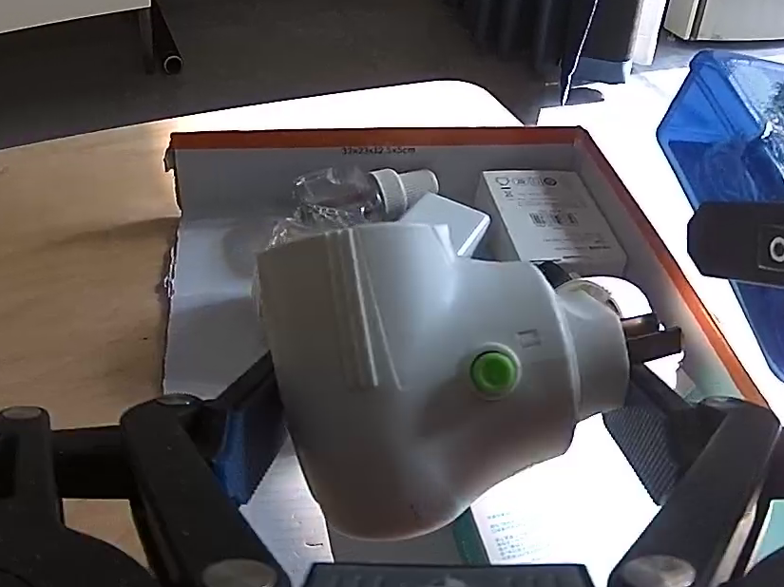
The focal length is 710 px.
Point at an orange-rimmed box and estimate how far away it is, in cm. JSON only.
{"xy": [236, 179], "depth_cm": 36.4}
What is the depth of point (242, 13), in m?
1.568
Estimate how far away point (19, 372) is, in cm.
26.7
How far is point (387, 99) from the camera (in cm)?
50.1
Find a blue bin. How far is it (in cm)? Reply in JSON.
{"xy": [753, 127], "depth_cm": 16.2}
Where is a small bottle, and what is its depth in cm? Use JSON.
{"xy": [331, 196], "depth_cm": 37.4}
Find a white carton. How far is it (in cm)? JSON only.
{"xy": [542, 213], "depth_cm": 36.4}
